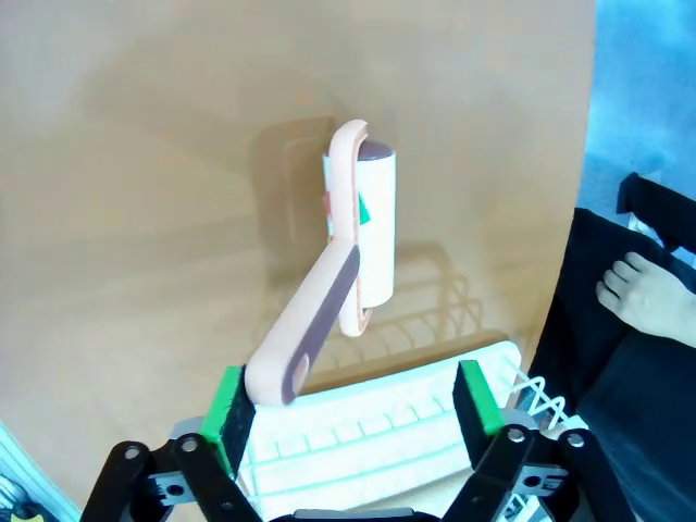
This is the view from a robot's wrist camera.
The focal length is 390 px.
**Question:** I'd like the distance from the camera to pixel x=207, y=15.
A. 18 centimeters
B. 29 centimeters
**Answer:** A

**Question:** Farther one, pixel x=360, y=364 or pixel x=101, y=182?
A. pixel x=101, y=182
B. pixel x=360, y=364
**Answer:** B

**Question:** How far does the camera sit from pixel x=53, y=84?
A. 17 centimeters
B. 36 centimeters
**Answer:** A

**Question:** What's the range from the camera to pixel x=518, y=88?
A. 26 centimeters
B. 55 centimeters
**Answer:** A

